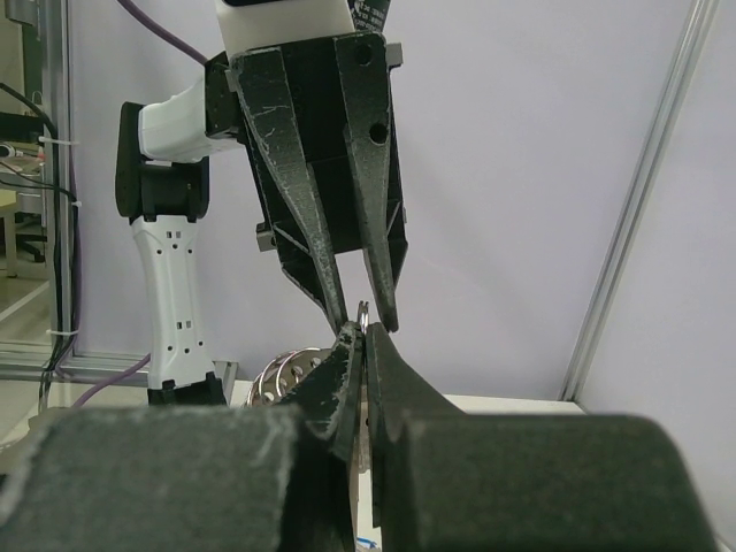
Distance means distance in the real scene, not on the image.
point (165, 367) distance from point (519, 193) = 67 cm
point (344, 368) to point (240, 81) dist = 14 cm
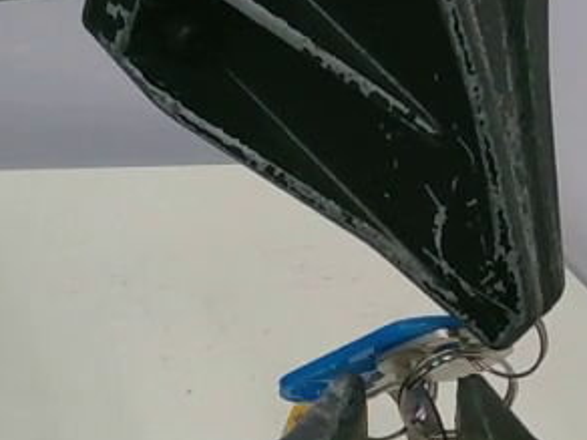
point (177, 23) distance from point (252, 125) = 2 cm
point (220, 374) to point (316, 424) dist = 48 cm
